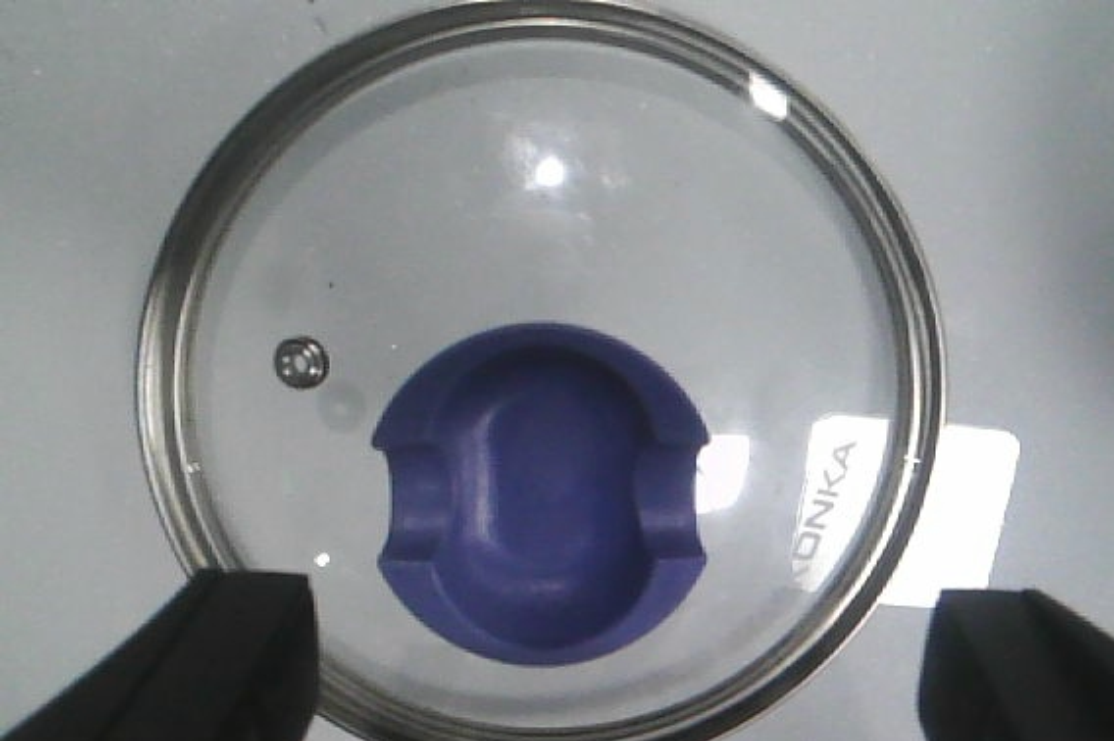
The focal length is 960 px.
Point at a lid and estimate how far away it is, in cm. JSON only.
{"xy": [542, 338], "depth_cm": 15.8}
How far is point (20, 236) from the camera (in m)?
0.201
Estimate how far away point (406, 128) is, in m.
0.202
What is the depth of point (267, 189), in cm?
20.2
